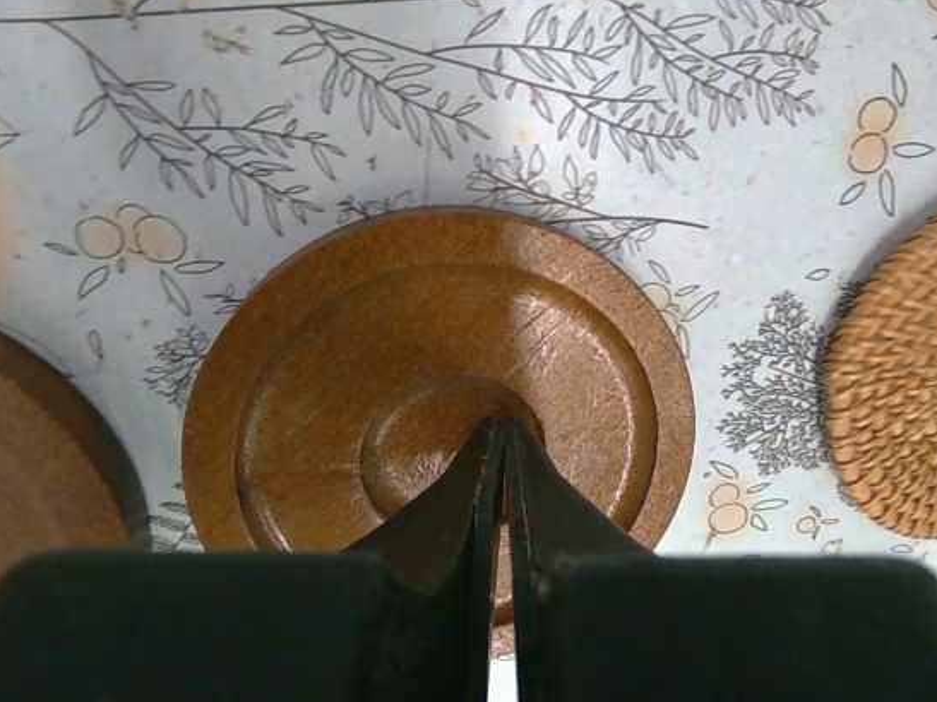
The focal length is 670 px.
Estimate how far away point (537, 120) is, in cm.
13.1
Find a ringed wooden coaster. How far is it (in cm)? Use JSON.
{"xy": [417, 326], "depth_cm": 13.3}
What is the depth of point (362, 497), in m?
0.145
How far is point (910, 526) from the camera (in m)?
0.182
